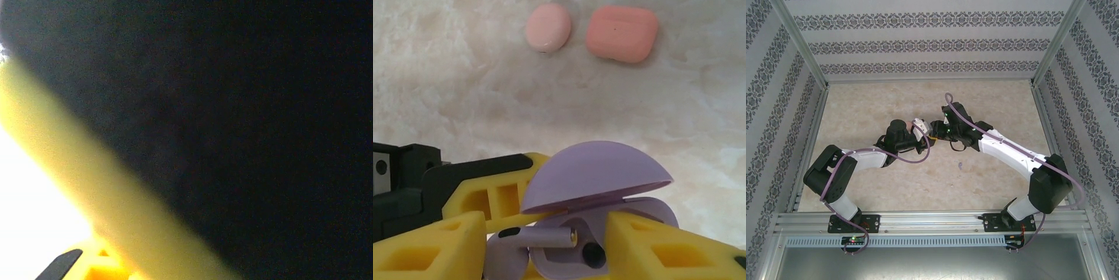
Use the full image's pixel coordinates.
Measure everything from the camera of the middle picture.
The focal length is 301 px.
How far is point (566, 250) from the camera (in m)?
0.096
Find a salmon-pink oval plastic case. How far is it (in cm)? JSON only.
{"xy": [548, 27], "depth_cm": 29.0}
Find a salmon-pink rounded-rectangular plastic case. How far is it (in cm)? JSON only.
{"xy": [622, 33], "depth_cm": 24.6}
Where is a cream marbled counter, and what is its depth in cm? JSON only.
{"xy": [452, 79], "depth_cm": 38.8}
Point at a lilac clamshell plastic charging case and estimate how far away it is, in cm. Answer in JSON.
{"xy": [601, 174], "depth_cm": 8.4}
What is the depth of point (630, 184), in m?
0.083
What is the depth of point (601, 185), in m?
0.083
